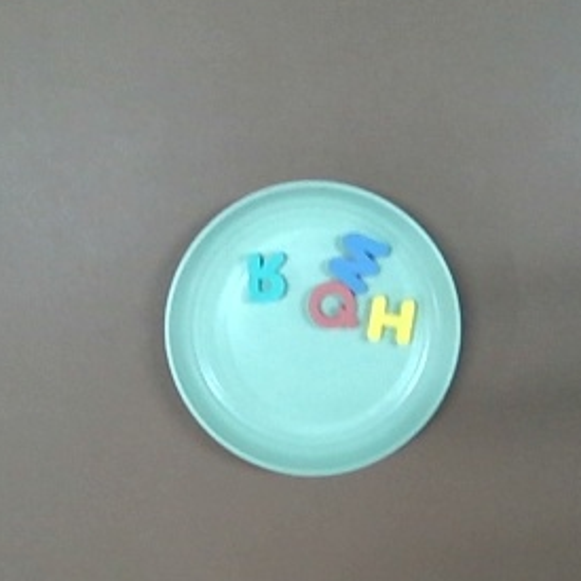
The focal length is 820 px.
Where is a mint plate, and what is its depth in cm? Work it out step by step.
Location: (250, 423)
Opposite edges: (165, 329), (461, 329)
Apparent span = 461 - 165 = 296 px
Real span ≈ 20.1 cm
Depth = focal length × real span / apparent span = 820 × 20.1 / 296 = 55.7 cm
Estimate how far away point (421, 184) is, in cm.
56.2
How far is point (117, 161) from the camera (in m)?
0.56
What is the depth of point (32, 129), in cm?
55.3
